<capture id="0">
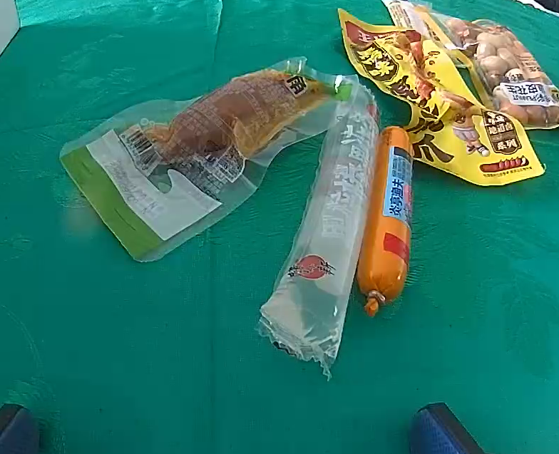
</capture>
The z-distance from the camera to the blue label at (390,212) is 5.7 inches.
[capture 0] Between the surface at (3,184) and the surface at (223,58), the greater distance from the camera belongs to the surface at (223,58).
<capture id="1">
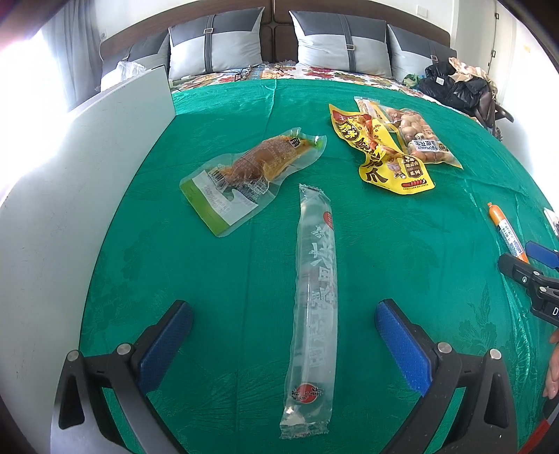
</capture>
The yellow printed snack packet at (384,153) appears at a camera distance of 6.7 inches.
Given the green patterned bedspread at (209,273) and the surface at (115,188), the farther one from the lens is the surface at (115,188).
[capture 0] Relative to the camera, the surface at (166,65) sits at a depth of 9.3 inches.
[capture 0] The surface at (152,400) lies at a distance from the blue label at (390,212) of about 3.8 inches.
